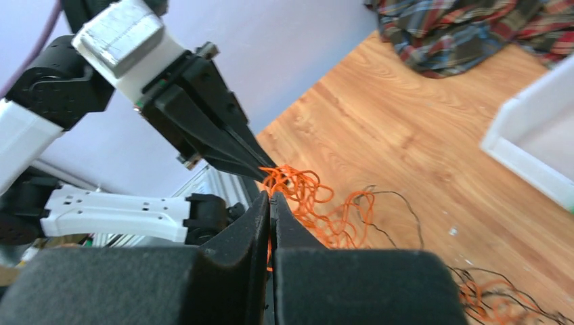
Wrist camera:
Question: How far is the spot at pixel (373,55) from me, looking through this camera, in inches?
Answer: Roughly 26.3 inches from the viewpoint.

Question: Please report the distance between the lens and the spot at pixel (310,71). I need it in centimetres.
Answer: The spot at pixel (310,71) sits about 76.6 centimetres away.

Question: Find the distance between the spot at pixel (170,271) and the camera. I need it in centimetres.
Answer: It's about 3.3 centimetres away.

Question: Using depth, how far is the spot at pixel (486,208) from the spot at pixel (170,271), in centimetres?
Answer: The distance is about 44.4 centimetres.

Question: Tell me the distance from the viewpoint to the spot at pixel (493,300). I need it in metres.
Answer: About 0.325 metres.

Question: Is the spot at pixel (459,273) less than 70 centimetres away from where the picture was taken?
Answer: yes

